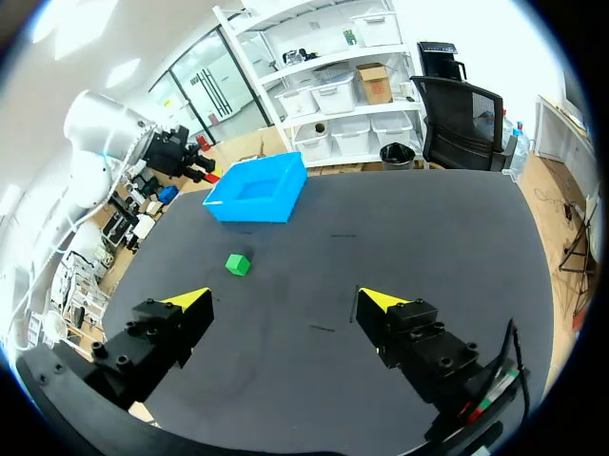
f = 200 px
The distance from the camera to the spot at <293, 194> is 43.4 centimetres.
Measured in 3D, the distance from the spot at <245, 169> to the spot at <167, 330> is 53.8 centimetres.
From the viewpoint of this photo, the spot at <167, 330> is 6.1 centimetres away.
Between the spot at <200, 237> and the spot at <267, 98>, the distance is 129.2 centimetres.
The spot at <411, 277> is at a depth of 24.1 centimetres.
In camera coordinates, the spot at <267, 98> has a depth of 133.1 centimetres.
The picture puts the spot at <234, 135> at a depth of 372.8 centimetres.
